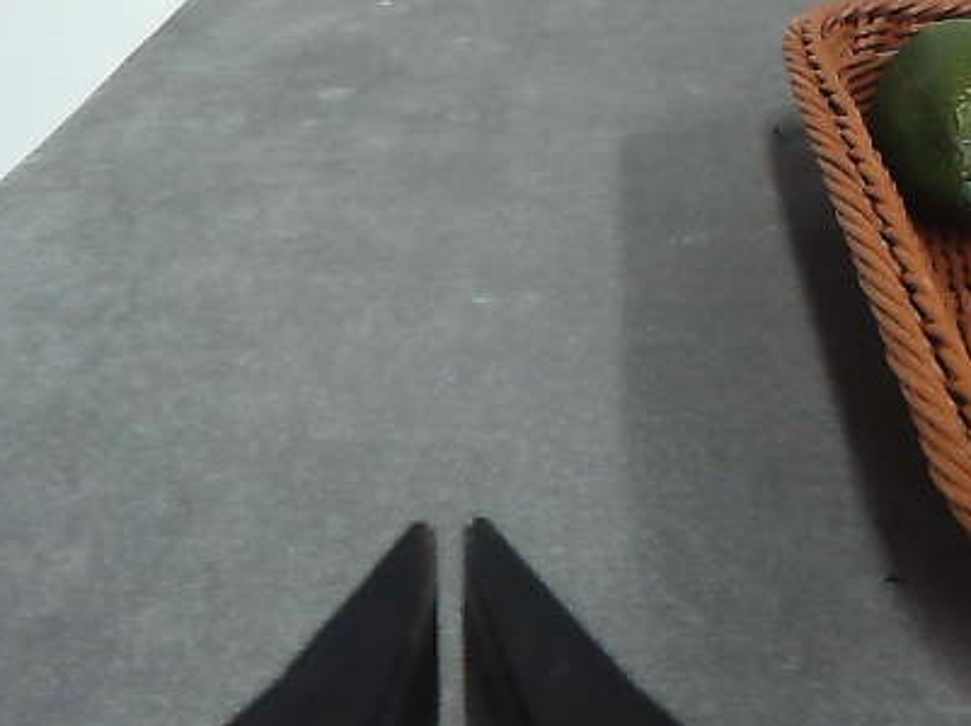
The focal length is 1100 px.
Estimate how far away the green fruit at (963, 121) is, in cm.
37.0
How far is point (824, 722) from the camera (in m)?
0.231
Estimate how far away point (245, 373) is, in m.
0.353
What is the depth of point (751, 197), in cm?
41.8
